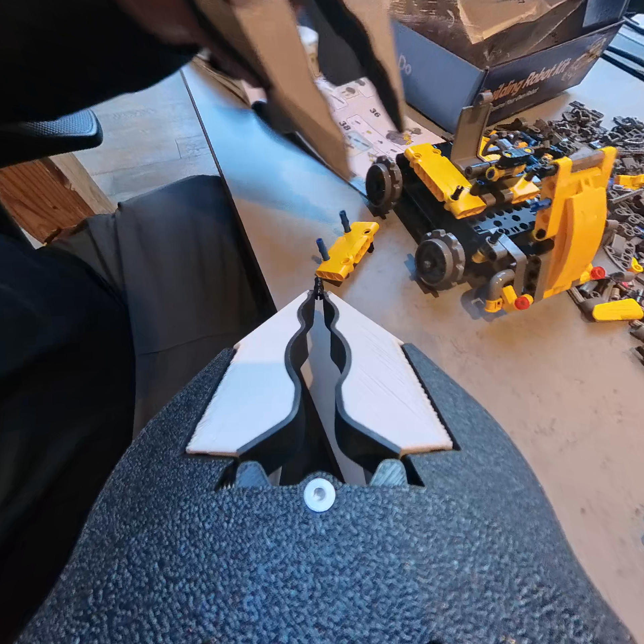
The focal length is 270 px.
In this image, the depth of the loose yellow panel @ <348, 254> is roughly 0.189 metres.
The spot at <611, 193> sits 0.245 metres from the camera.
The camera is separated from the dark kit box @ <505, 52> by 0.249 metres.
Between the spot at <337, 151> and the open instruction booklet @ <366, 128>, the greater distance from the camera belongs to the open instruction booklet @ <366, 128>.
